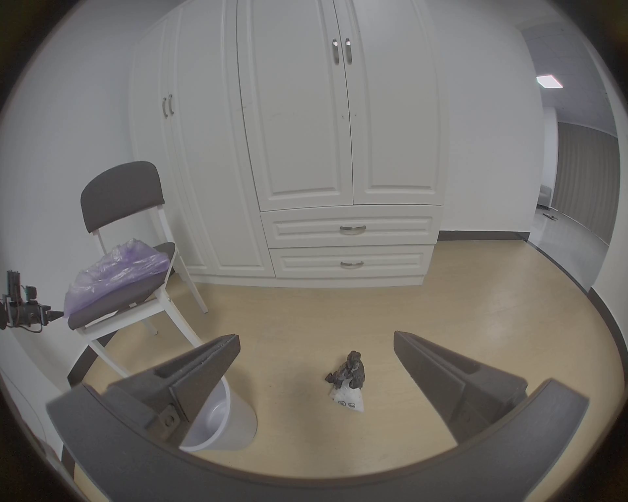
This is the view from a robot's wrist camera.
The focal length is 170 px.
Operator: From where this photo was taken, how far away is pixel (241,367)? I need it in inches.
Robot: 21.2 in
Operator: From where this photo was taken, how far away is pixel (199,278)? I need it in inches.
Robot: 39.6 in
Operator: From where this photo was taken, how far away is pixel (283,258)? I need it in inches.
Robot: 32.8 in
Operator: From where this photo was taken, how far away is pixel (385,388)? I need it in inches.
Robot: 16.9 in
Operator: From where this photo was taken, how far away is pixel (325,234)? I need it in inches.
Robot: 28.8 in
